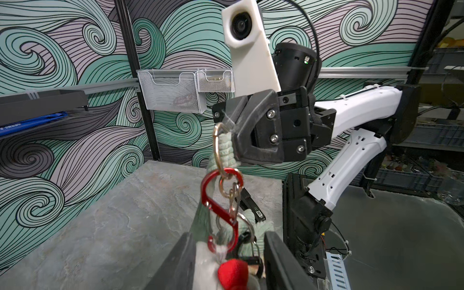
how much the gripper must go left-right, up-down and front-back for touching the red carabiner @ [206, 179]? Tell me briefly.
I'd say 1.2 centimetres to the left, 3.2 centimetres up and 1.1 centimetres forward.
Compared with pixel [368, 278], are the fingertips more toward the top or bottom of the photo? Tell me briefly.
The fingertips are nearer the top of the photo than pixel [368, 278].
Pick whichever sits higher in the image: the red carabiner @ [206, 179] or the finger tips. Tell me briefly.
The red carabiner @ [206, 179] is higher in the image.
